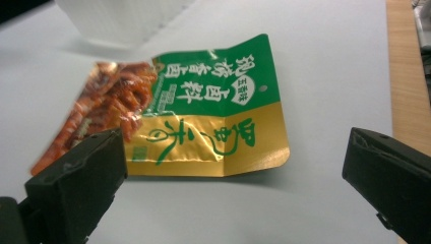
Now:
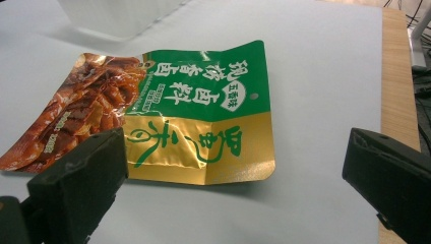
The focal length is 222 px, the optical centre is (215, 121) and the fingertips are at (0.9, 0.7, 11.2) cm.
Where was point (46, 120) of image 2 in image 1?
[69, 128]
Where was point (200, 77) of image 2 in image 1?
[209, 75]
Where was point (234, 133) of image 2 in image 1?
[247, 125]
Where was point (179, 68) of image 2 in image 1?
[188, 68]
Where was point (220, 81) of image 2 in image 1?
[228, 77]
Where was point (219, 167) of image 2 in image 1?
[235, 158]
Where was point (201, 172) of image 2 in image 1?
[219, 164]
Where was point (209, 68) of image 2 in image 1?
[217, 65]
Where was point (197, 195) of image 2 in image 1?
[217, 187]
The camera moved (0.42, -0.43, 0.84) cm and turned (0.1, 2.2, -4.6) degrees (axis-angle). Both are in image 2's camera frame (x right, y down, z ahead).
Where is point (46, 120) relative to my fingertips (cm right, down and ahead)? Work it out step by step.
Match in image 1: (69, 128)
Lens distortion: small
With the camera's turn undone = (69, 128) rotated by (-0.1, -2.2, 4.6) degrees = (56, 116)
Shift in x = 56 - 46 = 10 px
Pixels from centre = 56 - 215 = -159 px
Depth = (focal length * move right - pixels from centre * move ahead) / shift = (222 * 0.42 - (-159) * 0.84) / 10 = (93.24 - (-133.56)) / 10 = 226.8 / 10 = 22.7 cm
Right of the camera ~ -17.5 cm
Down from the camera ~ -0.1 cm
Offset = (right, down, depth) - fingertips = (-17.5, -0.1, 22.7) - (0.9, 0.7, 11.2) = (-18.4, -0.8, 11.5) cm
Would closing now pinch that exact spot? no
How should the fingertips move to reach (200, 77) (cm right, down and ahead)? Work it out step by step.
Match in image 1: (209, 75)
Lens distortion: small
With the camera's turn undone = (209, 75) rotated by (-0.1, -2.2, 4.6) degrees = (204, 75)
Shift in x = 204 - 200 = 4 px, too small to triangulate
Estimated depth ~ 23.6 cm
Right of the camera = (x - centre x) * depth / focal length = (200 - 215) * 23.6 / 222 = -1.6 cm
Down from the camera = (y - centre y) * depth / focal length = (77 - 121) * 23.6 / 222 = -4.7 cm
Offset = (right, down, depth) - fingertips = (-1.6, -4.7, 23.6) - (0.9, 0.7, 11.2) = (-2.5, -5.4, 12.4) cm
Would closing now pinch that exact spot? no
